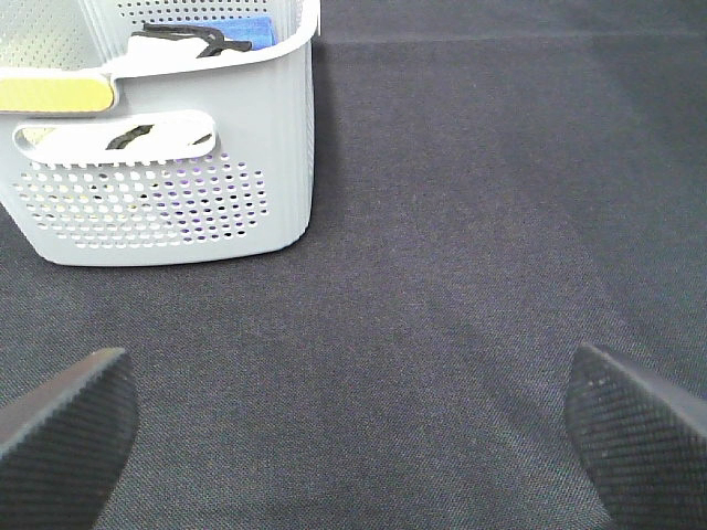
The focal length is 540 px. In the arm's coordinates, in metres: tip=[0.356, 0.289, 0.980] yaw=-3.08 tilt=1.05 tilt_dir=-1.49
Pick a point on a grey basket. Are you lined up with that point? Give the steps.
Grey basket: at (167, 166)
Spot straight below the gripper: below the picture
Gap right in the picture ≈ -0.121 m
Gap up in the picture ≈ 0.215 m
Picture right, in the arm's axes = (cos(yaw), sin(yaw)) = (cos(-3.08), sin(-3.08)) = (-0.998, -0.062)
Picture up, in the arm's axes = (-sin(yaw), cos(yaw)) = (0.062, -0.998)
Move = gap right × picture right + gap up × picture up = -0.121 × (-0.998, -0.062) + 0.215 × (0.062, -0.998) = (0.134, -0.207) m
Target = tip + move = (0.356, 0.289) + (0.134, -0.207) = (0.490, 0.082) m
Distance to move = √(0.134² + (-0.207)²) = 0.247 m
Lined up (within 0.02 m)? 0.247 ≥ 0.02, so no
